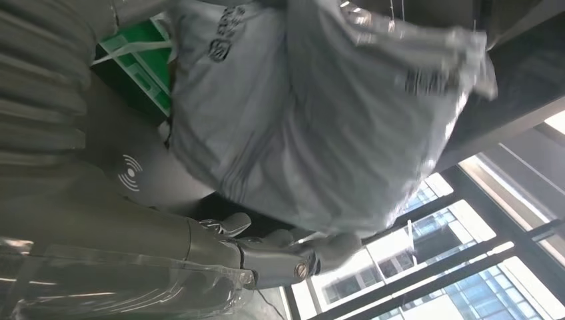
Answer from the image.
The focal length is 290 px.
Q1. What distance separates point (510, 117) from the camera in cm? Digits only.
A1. 39.2

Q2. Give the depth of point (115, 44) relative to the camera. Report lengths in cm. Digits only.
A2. 51.4

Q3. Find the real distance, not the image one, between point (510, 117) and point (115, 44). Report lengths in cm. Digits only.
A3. 64.7

